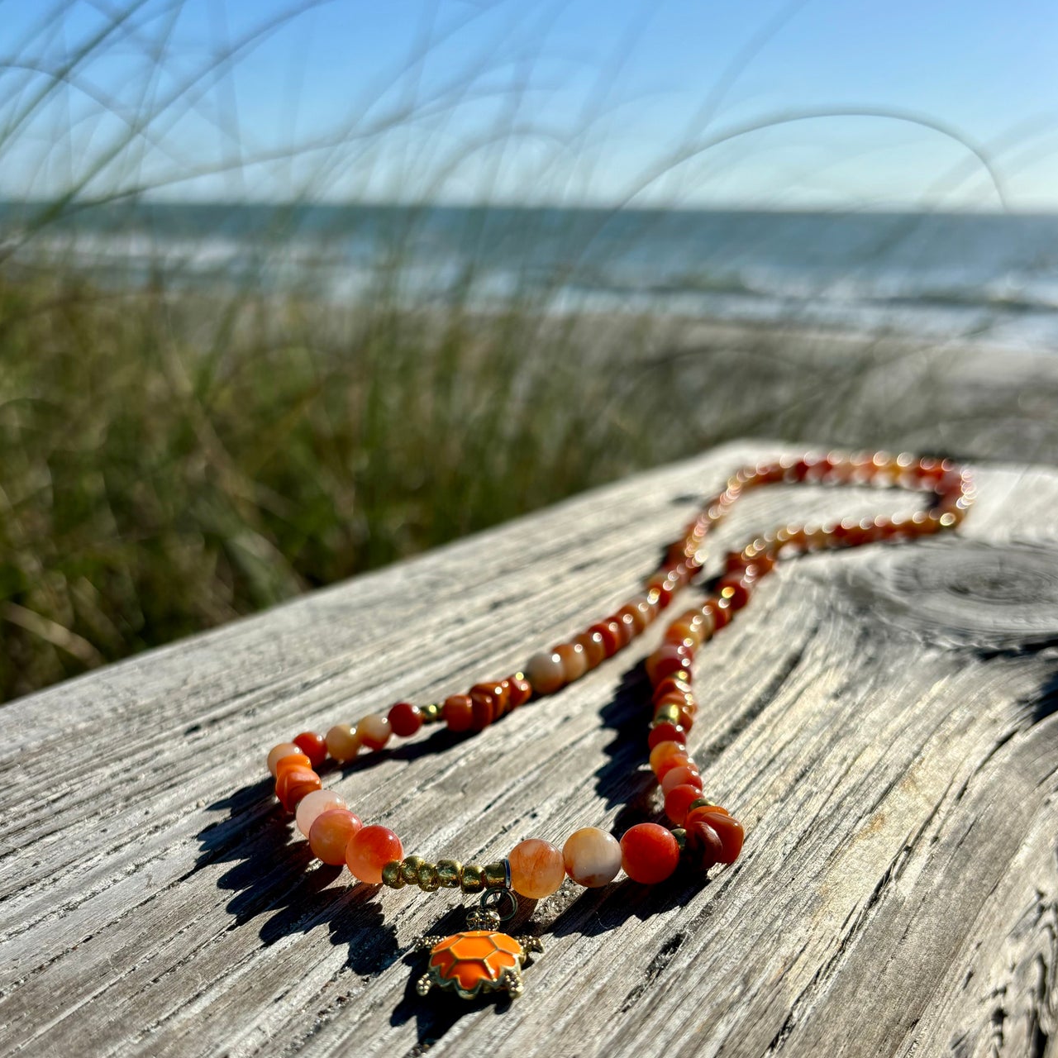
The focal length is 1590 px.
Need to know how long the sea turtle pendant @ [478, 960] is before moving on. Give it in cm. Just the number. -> 1.8
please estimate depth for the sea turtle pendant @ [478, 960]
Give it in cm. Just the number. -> 23.1
